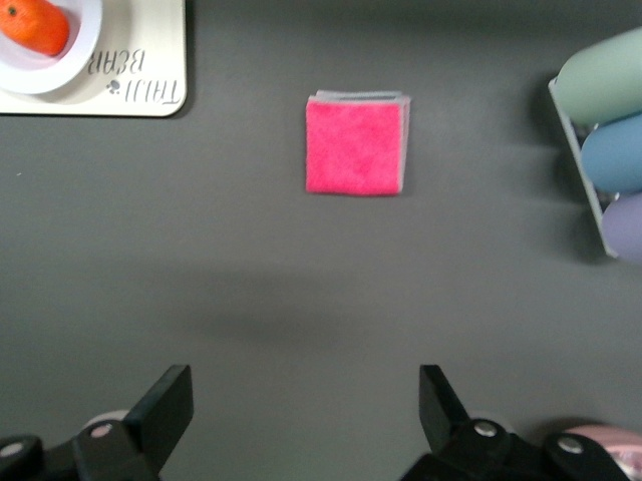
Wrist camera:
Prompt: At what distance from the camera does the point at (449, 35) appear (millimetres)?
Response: 455 millimetres or so.

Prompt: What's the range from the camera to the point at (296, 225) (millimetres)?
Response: Looks like 518 millimetres.

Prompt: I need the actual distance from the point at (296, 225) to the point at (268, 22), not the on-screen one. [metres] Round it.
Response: I get 0.26 metres.

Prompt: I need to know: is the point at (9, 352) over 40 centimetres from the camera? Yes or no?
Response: yes

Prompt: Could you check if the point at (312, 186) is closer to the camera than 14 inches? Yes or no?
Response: no

